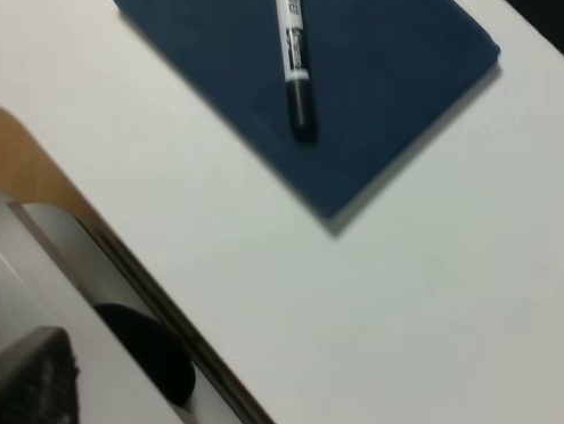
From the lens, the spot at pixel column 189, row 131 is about 45.0 centimetres away.
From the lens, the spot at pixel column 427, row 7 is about 43.5 centimetres away.
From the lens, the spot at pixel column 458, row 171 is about 43.0 centimetres away.
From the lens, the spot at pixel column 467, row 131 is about 43.3 centimetres away.
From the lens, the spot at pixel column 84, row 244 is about 85.5 centimetres away.
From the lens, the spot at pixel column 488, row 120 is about 43.2 centimetres away.
